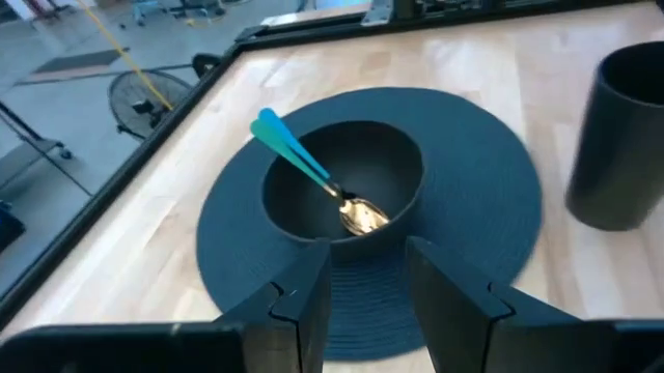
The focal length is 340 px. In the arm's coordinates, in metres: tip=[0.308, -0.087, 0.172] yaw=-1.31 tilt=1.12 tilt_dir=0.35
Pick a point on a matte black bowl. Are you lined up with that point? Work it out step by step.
Matte black bowl: pixel (369, 155)
Where the gripper would land if it went straight down: below the image
Offset right in the image ≈ 0.001 m
Offset up in the image ≈ 0.202 m
Image right, in the arm's axes = (cos(yaw), sin(yaw)) = (cos(-1.31), sin(-1.31)) = (0.258, -0.966)
Image up, in the arm's axes = (-sin(yaw), cos(yaw)) = (0.966, 0.258)
Move = offset right × image right + offset up × image up = 0.001 × (0.258, -0.966) + 0.202 × (0.966, 0.258) = (0.195, 0.051) m
New position = tip + move = (0.308, -0.087) + (0.195, 0.051) = (0.503, -0.036) m
Length of the move = √(0.195² + 0.051²) = 0.202 m
Lined up (within 0.02 m)? 0.202 ≥ 0.02, so no
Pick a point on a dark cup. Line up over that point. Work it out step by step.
Dark cup: pixel (616, 184)
Where the gripper would land if it went straight down: below the image
Offset right in the image ≈ 0.177 m
Offset up in the image ≈ 0.108 m
Image right, in the arm's axes = (cos(yaw), sin(yaw)) = (cos(-1.31), sin(-1.31)) = (0.258, -0.966)
Image up, in the arm's axes = (-sin(yaw), cos(yaw)) = (0.966, 0.258)
Move = offset right × image right + offset up × image up = 0.177 × (0.258, -0.966) + 0.108 × (0.966, 0.258) = (0.150, -0.143) m
New position = tip + move = (0.308, -0.087) + (0.150, -0.143) = (0.458, -0.230) m
Length of the move = √(0.150² + (-0.143)²) = 0.207 m
Lined up already (within 0.02 m)? 0.207 ≥ 0.02, so no
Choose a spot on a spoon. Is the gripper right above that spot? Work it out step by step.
Spoon: pixel (363, 217)
Where the gripper would land if it went straight down: below the image
Offset right in the image ≈ -0.011 m
Offset up in the image ≈ 0.136 m
Image right, in the arm's axes = (cos(yaw), sin(yaw)) = (cos(-1.31), sin(-1.31)) = (0.258, -0.966)
Image up, in the arm's axes = (-sin(yaw), cos(yaw)) = (0.966, 0.258)
Move = offset right × image right + offset up × image up = -0.011 × (0.258, -0.966) + 0.136 × (0.966, 0.258) = (0.129, 0.046) m
New position = tip + move = (0.308, -0.087) + (0.129, 0.046) = (0.437, -0.041) m
Length of the move = √(0.129² + 0.046²) = 0.137 m
Lined up (within 0.02 m)? 0.137 ≥ 0.02, so no
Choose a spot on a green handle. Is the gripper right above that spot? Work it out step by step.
Green handle: pixel (264, 131)
Where the gripper would land if it went straight down: below the image
Offset right in the image ≈ -0.097 m
Offset up in the image ≈ 0.206 m
Image right, in the arm's axes = (cos(yaw), sin(yaw)) = (cos(-1.31), sin(-1.31)) = (0.258, -0.966)
Image up, in the arm's axes = (-sin(yaw), cos(yaw)) = (0.966, 0.258)
Move = offset right × image right + offset up × image up = -0.097 × (0.258, -0.966) + 0.206 × (0.966, 0.258) = (0.174, 0.147) m
New position = tip + move = (0.308, -0.087) + (0.174, 0.147) = (0.482, 0.060) m
Length of the move = √(0.174² + 0.147²) = 0.228 m
Lined up (within 0.02 m)? 0.228 ≥ 0.02, so no
